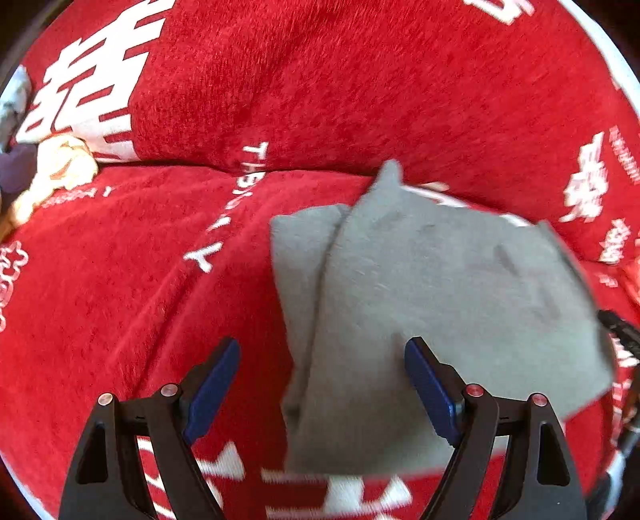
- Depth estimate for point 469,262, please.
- 19.2 cm.
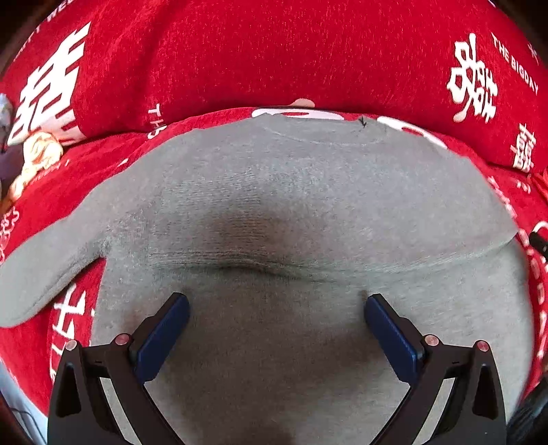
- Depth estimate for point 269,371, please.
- 9.4 cm.
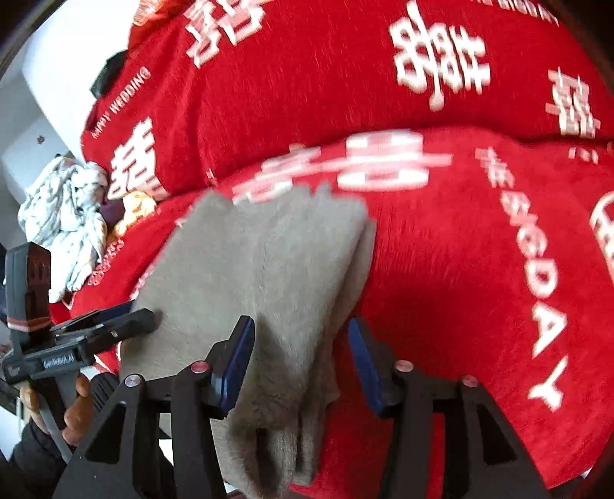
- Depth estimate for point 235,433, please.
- 9.8 cm.
